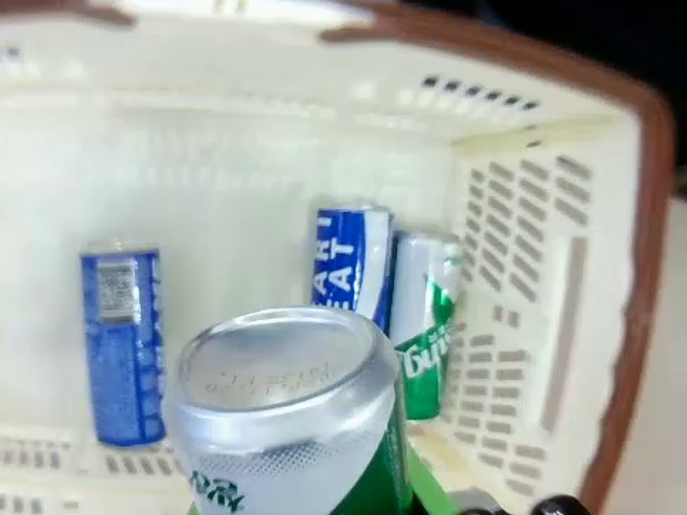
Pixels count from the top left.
Drawing a vertical line through the green-and-silver can at [430, 323], how many of the blue can at [124, 340] and the green-and-silver can at [430, 323] lie strictly to its left in the picture: one or none? One.
After a quarter turn clockwise, is the blue can at [124, 340] above or below the blue-and-white can at [352, 265]? Above.
In image coordinates where y increases downward, which object has the smaller y value: the green can at [302, 492] or the green-and-silver can at [430, 323]? The green-and-silver can.
If a portrait-mode effect kept the foreground crisp and blurred the background, which of the green-and-silver can at [430, 323] or the green can at [302, 492] would end up sharper? The green can.
If the image is covered over from the bottom upward, is the blue-and-white can at [352, 265] hidden before the green can at [302, 492]? No.
Should a rope on the basket at [568, 320] be pulled rightwards to centre it in the frame? No.
